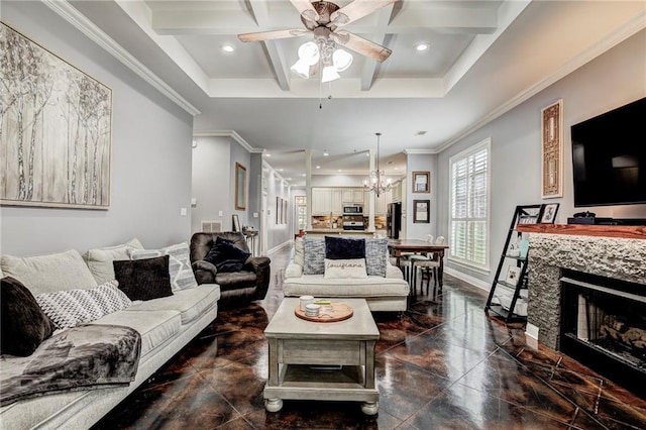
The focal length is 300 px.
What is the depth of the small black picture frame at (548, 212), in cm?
339.5
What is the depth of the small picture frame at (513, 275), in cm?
373.8
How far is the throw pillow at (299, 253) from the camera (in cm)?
396.3
